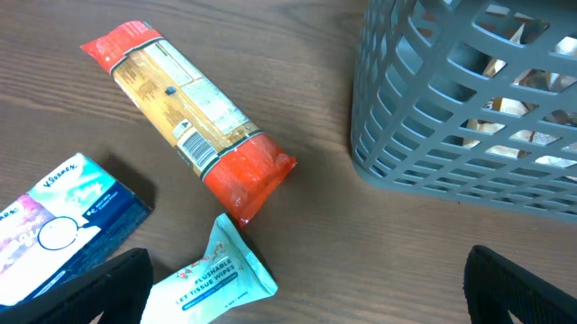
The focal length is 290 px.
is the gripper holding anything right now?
it doesn't look like it's holding anything, the dark tips are wide apart.
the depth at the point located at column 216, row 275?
about 24.3 cm
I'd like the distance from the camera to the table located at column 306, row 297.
about 28.4 cm
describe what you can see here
a dark wood surface has a few small packets lying on the left, including one with red ends, a white and teal one, and one in blue, white and purple. on the right there's a grey-blue basket with slotted sides and some things inside it. two dark gripper tips show at the bottom corners.
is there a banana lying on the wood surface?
no, there isn't
